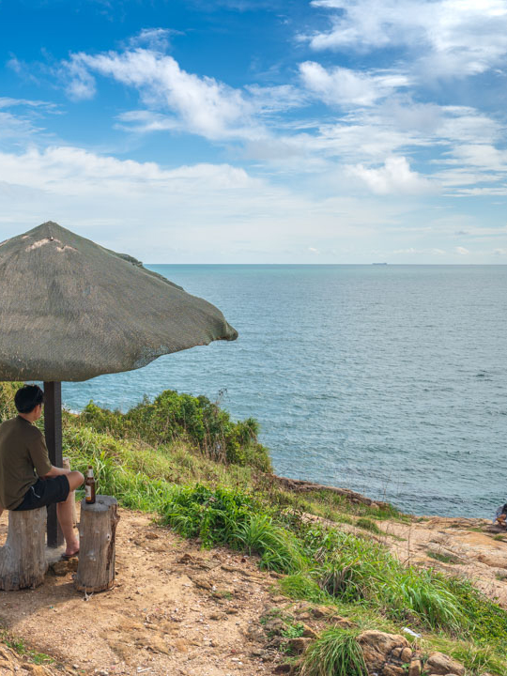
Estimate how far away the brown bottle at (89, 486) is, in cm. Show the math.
Edge pixels: (89, 465), (90, 504)
Real size ≈ 34.8 cm
Size in the image = √((90 - 89)² + (504 - 465)²) = 39 px
Focal length ≈ 600 px
Depth = focal length · real size / size in the image = 600 · 34.8 / 39 = 535.4 cm
